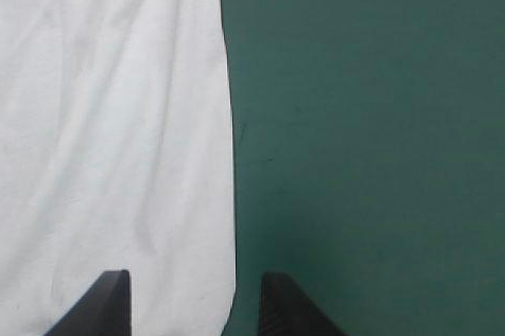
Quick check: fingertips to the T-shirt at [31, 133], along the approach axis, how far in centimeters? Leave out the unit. 24.5
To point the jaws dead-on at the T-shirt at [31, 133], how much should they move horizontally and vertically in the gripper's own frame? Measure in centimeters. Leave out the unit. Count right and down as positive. [-11.1, 3.0]
